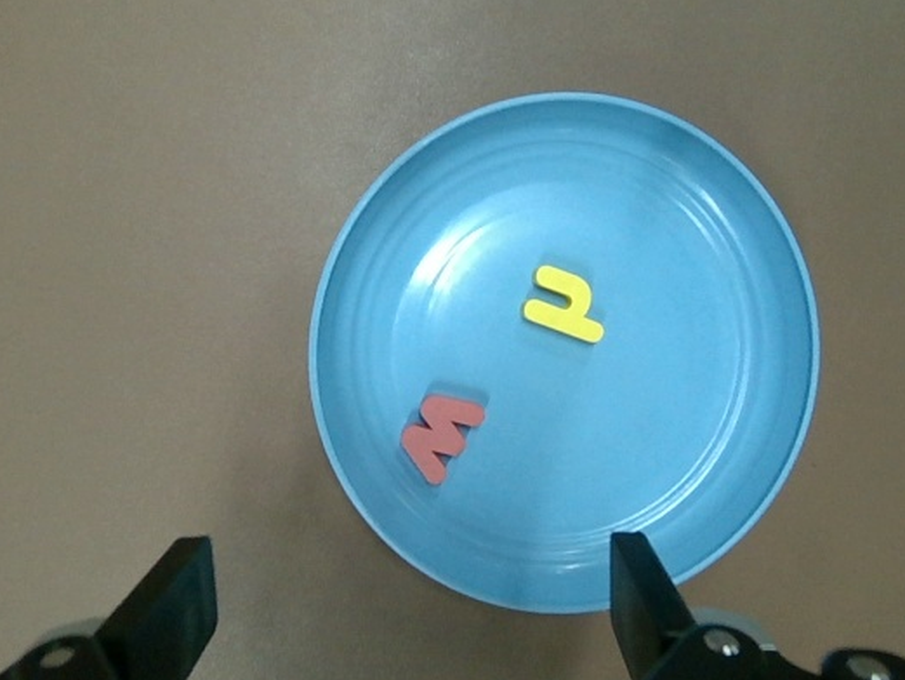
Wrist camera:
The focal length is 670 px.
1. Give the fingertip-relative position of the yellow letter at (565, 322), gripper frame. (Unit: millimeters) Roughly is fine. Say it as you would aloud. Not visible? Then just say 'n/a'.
fifty-four millimetres right, thirty-eight millimetres up and one hundred eight millimetres forward
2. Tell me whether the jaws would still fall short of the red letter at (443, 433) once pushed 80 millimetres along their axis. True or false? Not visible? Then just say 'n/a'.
true
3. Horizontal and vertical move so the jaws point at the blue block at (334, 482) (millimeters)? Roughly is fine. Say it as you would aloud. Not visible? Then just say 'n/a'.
n/a
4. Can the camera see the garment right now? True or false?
false
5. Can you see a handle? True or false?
false
